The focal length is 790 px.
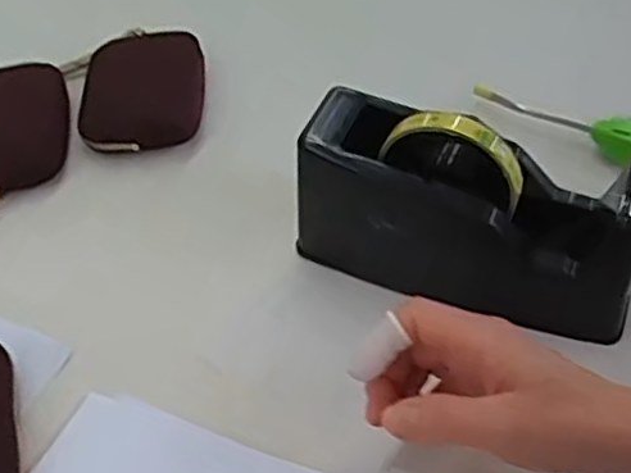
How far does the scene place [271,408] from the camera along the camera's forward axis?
43.2 centimetres

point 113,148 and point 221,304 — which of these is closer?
point 221,304

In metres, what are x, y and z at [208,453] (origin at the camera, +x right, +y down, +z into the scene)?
(-0.054, 0.111, 0.409)

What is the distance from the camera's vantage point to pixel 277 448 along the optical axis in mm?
415

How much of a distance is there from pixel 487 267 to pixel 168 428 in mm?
191

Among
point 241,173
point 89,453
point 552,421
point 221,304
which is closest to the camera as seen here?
point 552,421

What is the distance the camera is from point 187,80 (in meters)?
0.58

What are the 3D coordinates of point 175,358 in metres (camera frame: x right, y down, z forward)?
(-0.079, 0.070, 0.461)

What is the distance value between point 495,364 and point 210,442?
0.16m

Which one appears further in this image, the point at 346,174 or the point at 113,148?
the point at 113,148

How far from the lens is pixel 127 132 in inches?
22.00

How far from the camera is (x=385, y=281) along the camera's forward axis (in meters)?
0.48

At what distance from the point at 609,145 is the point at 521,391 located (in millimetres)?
264

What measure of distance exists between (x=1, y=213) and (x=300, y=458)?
0.26 meters

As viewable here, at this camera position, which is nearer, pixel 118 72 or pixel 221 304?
pixel 221 304

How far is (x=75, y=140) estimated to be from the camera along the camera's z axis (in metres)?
0.57

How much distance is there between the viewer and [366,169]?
43.0 cm

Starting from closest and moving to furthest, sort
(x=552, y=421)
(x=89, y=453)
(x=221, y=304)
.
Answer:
(x=552, y=421), (x=89, y=453), (x=221, y=304)

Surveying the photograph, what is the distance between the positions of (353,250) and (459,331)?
136 mm

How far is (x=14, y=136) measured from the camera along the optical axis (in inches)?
21.76

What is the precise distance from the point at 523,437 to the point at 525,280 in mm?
125

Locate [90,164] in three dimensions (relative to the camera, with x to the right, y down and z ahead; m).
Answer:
(-0.149, -0.048, 0.555)

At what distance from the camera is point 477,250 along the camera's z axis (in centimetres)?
42.9
